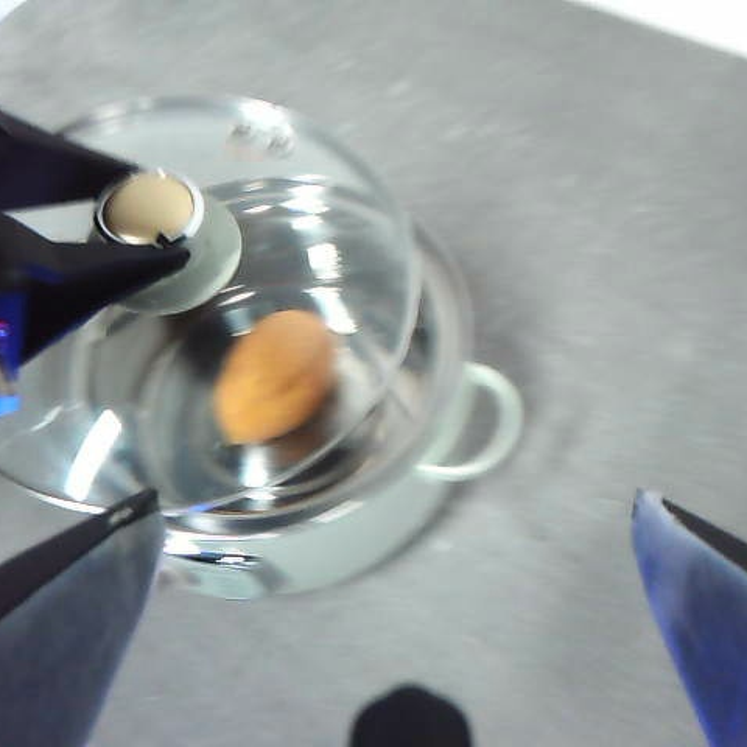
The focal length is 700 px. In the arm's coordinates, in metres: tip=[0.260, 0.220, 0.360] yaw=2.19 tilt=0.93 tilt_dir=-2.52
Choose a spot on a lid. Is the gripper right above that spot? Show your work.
Lid: at (279, 343)
Spot straight below the gripper: (396, 714)
Gap right in the image ≈ -0.073 m
Gap up in the image ≈ 0.189 m
Image right, in the arm's axes = (cos(yaw), sin(yaw)) = (cos(2.19), sin(2.19)) = (-0.580, 0.814)
Image up, in the arm's axes = (-sin(yaw), cos(yaw)) = (-0.814, -0.580)
Move = gap right × image right + gap up × image up = -0.073 × (-0.580, 0.814) + 0.189 × (-0.814, -0.580) = (-0.112, -0.169) m
Target = tip + move = (0.260, 0.220) + (-0.112, -0.169) = (0.148, 0.051) m
Length of the move = √((-0.112)² + (-0.169)²) = 0.203 m
Lined up (within 0.02 m)? 0.203 ≥ 0.02, so no
